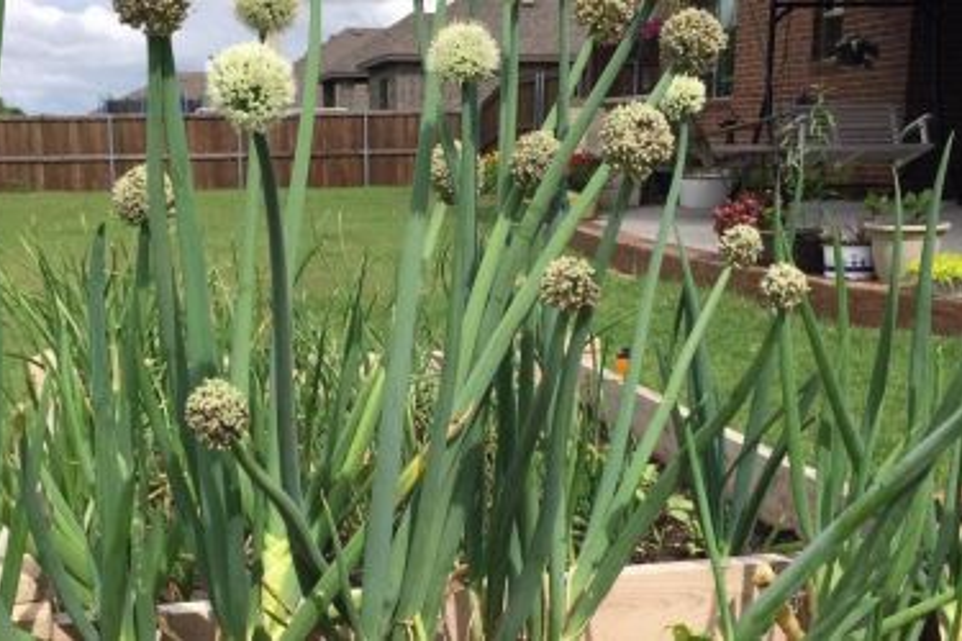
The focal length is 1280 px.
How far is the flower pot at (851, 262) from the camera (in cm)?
625.4
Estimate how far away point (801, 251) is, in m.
6.598
